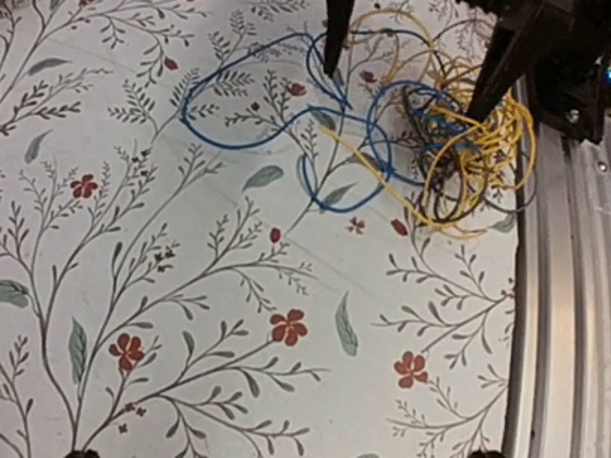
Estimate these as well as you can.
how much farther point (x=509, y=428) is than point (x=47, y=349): 37 mm
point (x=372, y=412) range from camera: 221 mm
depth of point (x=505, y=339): 259 mm
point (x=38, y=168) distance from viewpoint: 237 mm
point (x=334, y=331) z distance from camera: 237 mm
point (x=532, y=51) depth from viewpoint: 226 mm
